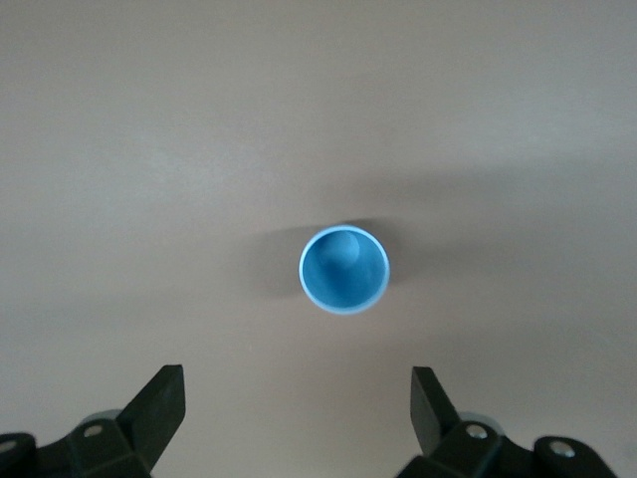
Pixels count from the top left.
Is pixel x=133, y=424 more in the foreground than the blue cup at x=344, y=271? yes
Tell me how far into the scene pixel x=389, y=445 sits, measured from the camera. 18.8 in
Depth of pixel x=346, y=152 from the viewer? 16.6 in
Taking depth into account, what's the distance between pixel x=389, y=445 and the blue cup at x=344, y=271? 9.1 in
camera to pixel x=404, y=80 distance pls 16.2 in
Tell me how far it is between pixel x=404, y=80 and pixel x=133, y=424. 15.8 in
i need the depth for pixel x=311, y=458 18.8 in
